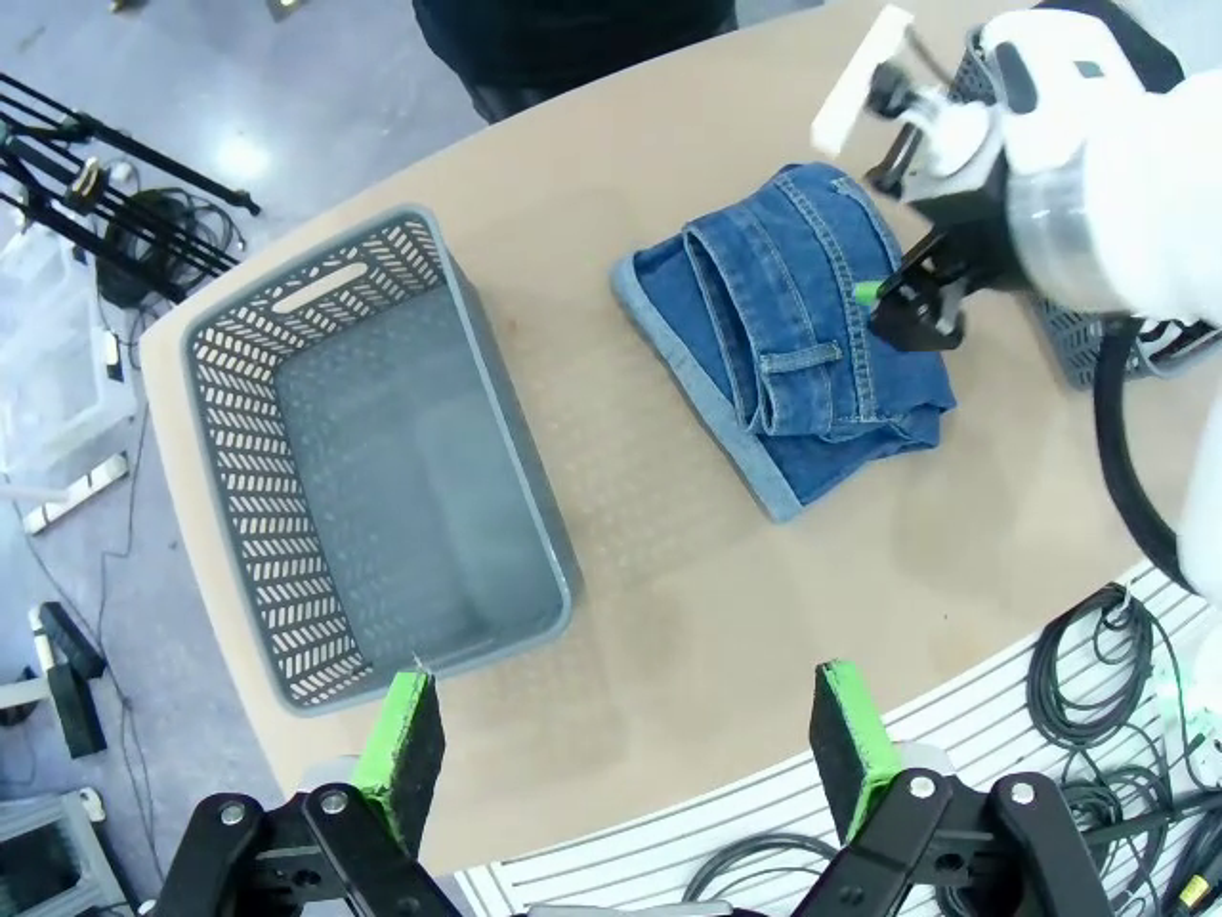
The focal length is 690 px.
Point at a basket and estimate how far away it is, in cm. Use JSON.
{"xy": [384, 495], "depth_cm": 54.9}
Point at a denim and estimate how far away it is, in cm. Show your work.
Pixel: (739, 300)
Endpoints: (724, 211), (866, 462)
Span in the image = √((866 - 724)² + (462 - 211)²) = 288 px
Physical span ≈ 21.0 cm
Depth = focal length · physical span / span in the image = 690 · 21.0 / 288 = 50.3 cm
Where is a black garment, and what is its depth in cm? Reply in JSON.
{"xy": [548, 46], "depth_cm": 67.6}
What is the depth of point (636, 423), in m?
0.54
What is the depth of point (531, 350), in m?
0.55
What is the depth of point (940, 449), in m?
0.51
